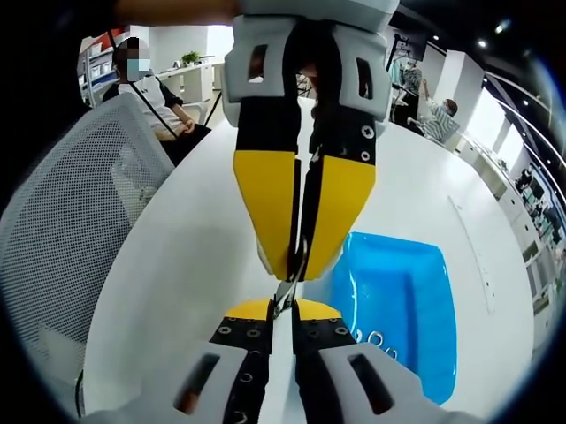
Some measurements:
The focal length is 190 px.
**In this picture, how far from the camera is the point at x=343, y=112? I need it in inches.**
2.4

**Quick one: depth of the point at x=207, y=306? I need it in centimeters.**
14.2

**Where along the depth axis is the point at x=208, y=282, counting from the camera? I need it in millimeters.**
157

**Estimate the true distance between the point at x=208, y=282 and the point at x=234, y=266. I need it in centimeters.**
3.1

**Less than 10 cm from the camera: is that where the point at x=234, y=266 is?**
nope

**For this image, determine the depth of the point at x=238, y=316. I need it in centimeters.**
8.0

